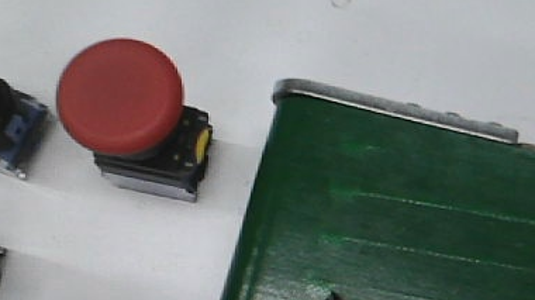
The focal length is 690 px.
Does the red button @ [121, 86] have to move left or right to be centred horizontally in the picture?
Right
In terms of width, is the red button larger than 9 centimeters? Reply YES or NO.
NO
